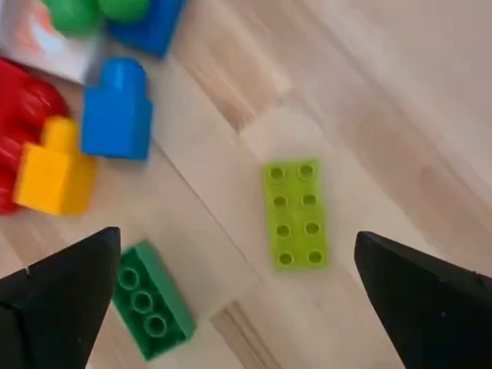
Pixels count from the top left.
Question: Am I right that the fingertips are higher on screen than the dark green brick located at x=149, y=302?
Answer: yep

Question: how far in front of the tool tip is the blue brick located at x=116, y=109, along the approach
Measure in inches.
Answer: 3.8 inches

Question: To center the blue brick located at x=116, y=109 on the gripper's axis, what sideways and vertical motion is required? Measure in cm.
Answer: 6.3 centimeters left / 3.0 centimeters up

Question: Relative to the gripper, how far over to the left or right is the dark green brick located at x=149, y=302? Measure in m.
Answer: 0.046 meters left

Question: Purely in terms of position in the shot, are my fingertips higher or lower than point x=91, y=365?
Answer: higher

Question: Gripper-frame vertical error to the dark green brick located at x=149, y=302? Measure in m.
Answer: 0.078 meters down

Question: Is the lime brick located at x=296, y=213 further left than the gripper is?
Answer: nope

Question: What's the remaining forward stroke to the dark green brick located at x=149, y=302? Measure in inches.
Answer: 2.5 inches

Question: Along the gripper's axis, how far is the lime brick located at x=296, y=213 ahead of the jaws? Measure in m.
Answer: 0.075 meters

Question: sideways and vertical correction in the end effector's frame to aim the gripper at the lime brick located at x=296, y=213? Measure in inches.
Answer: 1.5 inches right / 1.0 inches down

